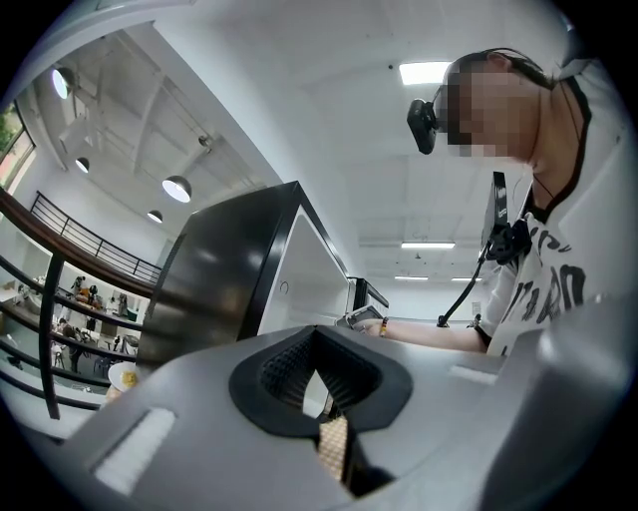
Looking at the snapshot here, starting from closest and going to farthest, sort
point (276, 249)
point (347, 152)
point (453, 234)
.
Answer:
1. point (276, 249)
2. point (347, 152)
3. point (453, 234)

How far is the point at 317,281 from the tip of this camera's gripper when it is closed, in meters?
0.398

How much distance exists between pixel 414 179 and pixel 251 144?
3.020 m

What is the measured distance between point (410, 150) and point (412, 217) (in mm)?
1826

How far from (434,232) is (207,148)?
18.822 ft

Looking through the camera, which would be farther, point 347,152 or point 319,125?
point 347,152

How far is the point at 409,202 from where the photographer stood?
10.228 feet

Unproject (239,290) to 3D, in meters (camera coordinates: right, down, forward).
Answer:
(-0.079, 0.037, 0.138)

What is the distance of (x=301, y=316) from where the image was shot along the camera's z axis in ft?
1.654

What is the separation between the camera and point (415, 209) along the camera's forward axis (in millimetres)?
3234

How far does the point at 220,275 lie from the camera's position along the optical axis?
15.9 centimetres

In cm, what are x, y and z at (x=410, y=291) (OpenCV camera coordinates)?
(420.2, 174.3, 619.6)

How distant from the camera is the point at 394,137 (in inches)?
79.02

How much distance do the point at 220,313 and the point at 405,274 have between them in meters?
7.305

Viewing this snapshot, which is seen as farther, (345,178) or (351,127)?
(345,178)

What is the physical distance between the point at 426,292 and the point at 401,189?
17.746 ft

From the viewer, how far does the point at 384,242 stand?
468.6 cm

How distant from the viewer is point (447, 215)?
3.065 m

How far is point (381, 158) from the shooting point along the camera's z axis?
242.3 cm

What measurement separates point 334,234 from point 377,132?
1980 mm

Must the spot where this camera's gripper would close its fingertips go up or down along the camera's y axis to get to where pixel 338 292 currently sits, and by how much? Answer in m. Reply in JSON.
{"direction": "down", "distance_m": 0.079}

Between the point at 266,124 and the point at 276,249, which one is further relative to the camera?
the point at 266,124

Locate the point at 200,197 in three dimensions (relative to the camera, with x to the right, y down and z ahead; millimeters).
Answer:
(-3039, -1471, 3160)

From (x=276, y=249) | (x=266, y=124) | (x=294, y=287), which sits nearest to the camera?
(x=276, y=249)

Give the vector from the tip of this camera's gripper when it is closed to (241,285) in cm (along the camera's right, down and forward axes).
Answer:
(-8.6, -2.1, 3.1)

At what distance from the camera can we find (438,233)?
3671 mm

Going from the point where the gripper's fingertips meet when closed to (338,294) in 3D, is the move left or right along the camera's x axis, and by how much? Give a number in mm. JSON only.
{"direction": "right", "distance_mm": 59}
